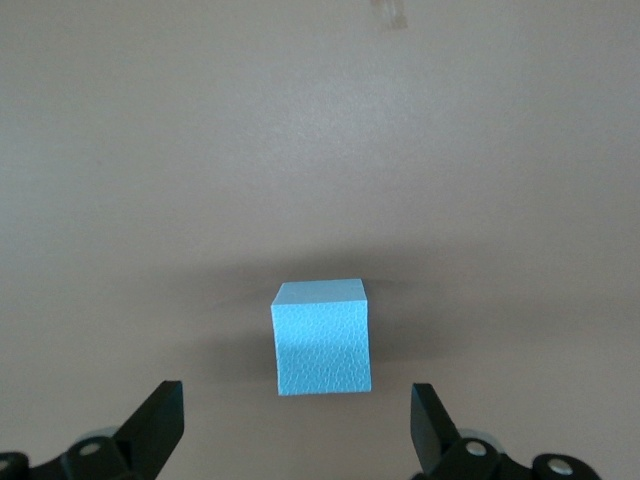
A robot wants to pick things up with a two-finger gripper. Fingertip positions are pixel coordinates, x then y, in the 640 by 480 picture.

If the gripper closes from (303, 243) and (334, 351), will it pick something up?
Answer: No

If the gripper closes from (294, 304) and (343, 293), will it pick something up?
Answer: No

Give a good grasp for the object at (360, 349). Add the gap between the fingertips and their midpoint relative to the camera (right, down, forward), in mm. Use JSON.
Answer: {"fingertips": [[263, 332], [381, 325]], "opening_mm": 73, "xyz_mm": [0, 52, 240]}

